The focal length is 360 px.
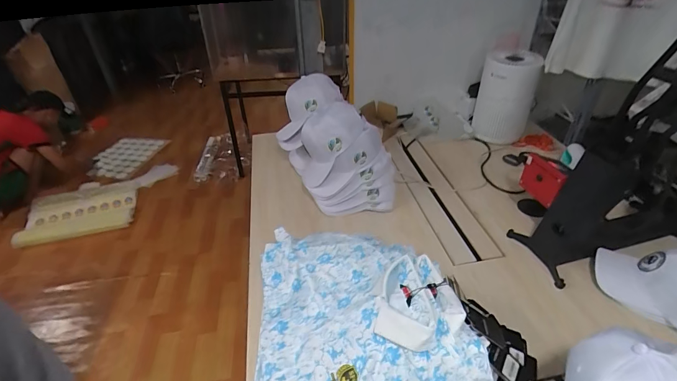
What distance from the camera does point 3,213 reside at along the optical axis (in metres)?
2.049

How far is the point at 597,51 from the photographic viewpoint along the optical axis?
3.560 feet

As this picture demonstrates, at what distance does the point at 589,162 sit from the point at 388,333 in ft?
1.939

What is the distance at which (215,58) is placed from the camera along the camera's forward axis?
191.9cm

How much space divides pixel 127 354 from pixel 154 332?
131 millimetres

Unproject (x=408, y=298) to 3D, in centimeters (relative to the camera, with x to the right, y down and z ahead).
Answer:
(12.2, 18.8, 62.6)

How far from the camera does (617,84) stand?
1185mm

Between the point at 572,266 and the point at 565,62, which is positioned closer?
the point at 572,266

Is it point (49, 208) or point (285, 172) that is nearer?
point (285, 172)

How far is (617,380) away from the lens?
0.430 meters

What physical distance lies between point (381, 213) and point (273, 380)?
560mm

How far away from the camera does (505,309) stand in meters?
0.824

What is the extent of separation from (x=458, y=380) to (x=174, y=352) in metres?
1.388

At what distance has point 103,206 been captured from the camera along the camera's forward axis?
2.176 m

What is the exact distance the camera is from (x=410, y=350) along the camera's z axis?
0.574 m

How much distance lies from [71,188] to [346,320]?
2332 millimetres

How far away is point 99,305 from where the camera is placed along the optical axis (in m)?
1.670

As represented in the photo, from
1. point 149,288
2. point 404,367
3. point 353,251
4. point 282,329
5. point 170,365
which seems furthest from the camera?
point 149,288

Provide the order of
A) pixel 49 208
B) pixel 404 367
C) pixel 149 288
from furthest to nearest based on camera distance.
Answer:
pixel 49 208 > pixel 149 288 > pixel 404 367

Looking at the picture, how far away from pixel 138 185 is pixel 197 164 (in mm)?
438

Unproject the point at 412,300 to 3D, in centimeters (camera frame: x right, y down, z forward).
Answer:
(12.8, 19.1, 62.0)

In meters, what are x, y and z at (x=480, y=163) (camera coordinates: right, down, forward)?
(0.496, -0.094, 1.252)

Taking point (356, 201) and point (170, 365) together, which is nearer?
point (356, 201)
